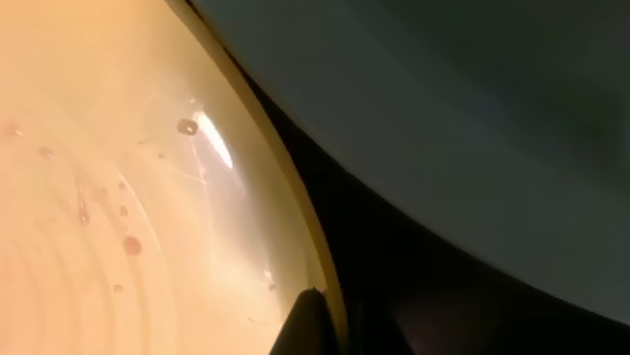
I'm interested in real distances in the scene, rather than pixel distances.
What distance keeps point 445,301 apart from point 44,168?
0.07 metres

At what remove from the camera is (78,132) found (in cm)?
9.3

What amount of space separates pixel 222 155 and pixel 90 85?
0.02m

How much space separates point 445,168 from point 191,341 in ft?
0.19

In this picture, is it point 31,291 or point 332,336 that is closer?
point 332,336

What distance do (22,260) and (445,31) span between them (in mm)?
83

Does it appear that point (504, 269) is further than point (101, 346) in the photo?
No

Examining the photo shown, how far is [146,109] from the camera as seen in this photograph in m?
0.09

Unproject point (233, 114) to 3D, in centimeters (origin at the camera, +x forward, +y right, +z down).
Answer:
(8.6, -1.2, -0.9)

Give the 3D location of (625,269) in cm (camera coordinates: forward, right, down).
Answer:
(8.0, 4.2, 1.2)

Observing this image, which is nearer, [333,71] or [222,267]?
[333,71]

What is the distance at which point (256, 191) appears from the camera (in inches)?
3.57

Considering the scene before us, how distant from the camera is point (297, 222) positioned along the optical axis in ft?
0.30

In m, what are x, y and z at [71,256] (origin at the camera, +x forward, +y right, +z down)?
(0.103, -0.042, 0.013)

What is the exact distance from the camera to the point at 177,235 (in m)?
0.10

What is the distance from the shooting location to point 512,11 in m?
0.07

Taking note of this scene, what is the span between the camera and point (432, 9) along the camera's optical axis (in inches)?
2.98

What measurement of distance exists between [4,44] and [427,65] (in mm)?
64

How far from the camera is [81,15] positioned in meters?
0.08

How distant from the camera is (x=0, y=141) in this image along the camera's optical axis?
3.81 inches
